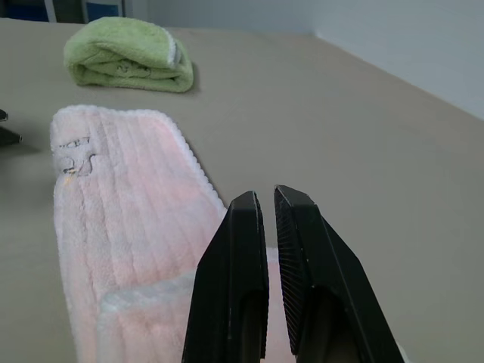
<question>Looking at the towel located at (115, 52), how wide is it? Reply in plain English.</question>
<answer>About 15.9 cm.</answer>
